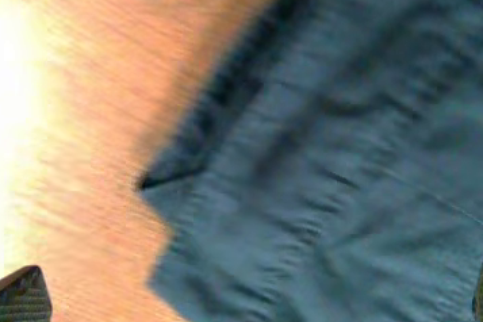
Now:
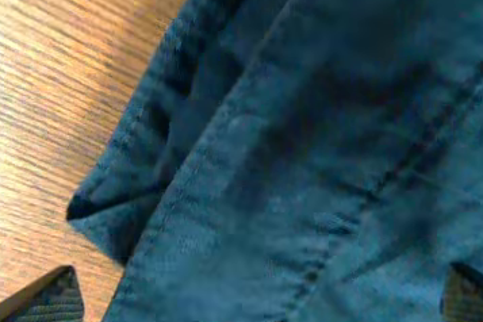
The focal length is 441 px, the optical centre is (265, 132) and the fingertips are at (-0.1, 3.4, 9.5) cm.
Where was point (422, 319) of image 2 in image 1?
[391, 287]
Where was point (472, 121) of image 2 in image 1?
[420, 133]
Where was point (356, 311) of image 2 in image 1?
[341, 273]
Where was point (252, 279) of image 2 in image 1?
[264, 238]
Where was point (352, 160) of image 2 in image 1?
[336, 156]
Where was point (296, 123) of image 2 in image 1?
[299, 128]
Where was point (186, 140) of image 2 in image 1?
[220, 137]
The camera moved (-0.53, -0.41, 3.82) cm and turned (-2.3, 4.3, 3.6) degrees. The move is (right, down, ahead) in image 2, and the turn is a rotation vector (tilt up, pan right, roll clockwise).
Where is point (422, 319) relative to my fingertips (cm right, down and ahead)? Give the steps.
Match in image 1: (391, 287)
Lens distortion: small
Corrected for the turn = (391, 287) rotated by (2.3, -4.3, -3.6) degrees = (363, 258)
Parallax in y = 258 - 319 = -61 px
Pixels from centre = 258 - 132 = 126 px
Depth = (focal length * move down - pixels from centre * move ahead) / parallax = (441 * (-0.41) - 126 * 3.82) / (-61) = (-180.81 - 481.32) / (-61) = -662.13 / (-61) = 10.9 cm
Right of the camera = (x - centre x) * depth / focal length = (422 - 265) * 10.9 / 441 = 3.9 cm
Down from the camera = (y - centre y) * depth / focal length = (319 - 132) * 10.9 / 441 = 4.6 cm
From the fingertips = (right, down, depth) - fingertips = (3.9, 4.6, 10.9) - (-0.1, 3.4, 9.5) = (4.0, 1.2, 1.4) cm
Between the fingers? maybe
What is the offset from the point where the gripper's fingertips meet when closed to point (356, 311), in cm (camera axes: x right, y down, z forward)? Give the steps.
Match in image 1: (341, 273)
Lens distortion: small
Corrected for the turn = (341, 273) rotated by (2.3, -4.3, -3.6) degrees = (315, 248)
Parallax in y = 248 - 311 = -63 px
Pixels from centre = 248 - 132 = 116 px
Depth = (focal length * move down - pixels from centre * move ahead) / parallax = (441 * (-0.41) - 116 * 3.82) / (-63) = (-180.81 - 443.12) / (-63) = -623.93 / (-63) = 9.9 cm
Right of the camera = (x - centre x) * depth / focal length = (356 - 265) * 9.9 / 441 = 2.0 cm
Down from the camera = (y - centre y) * depth / focal length = (311 - 132) * 9.9 / 441 = 4.0 cm
From the fingertips = (right, down, depth) - fingertips = (2.0, 4.0, 9.9) - (-0.1, 3.4, 9.5) = (2.1, 0.6, 0.4) cm
Between the fingers? maybe
